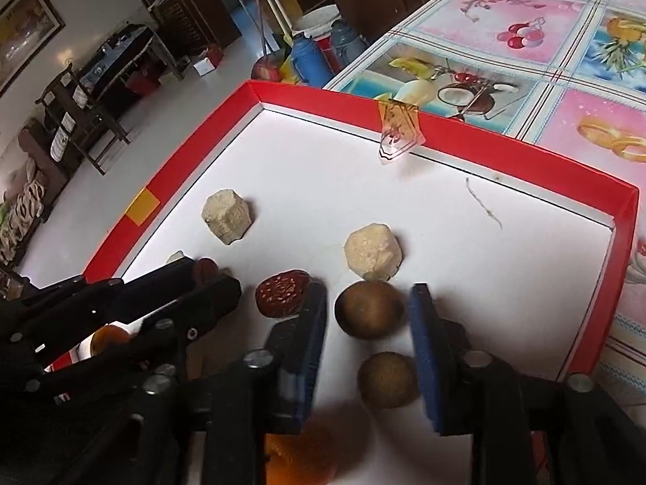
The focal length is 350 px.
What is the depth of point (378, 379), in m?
0.106
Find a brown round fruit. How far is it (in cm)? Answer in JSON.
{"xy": [370, 306], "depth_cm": 11.9}
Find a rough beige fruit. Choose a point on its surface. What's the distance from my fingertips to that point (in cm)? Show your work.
Where the fingertips would meet: at (370, 298), depth ~ 12.9 cm
Rough beige fruit: at (372, 252), depth ~ 14.0 cm
Forward = object depth - fingertip depth = 14.0 - 12.9 = 1.1 cm
Right of the fingertips ~ 0.1 cm
Down from the fingertips ~ -1.6 cm
Total distance = sqrt(forward**2 + right**2 + down**2) = sqrt(1.1**2 + 0.1**2 + (-1.6)**2) = 1.9 cm
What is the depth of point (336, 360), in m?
0.130
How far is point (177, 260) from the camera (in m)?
0.157
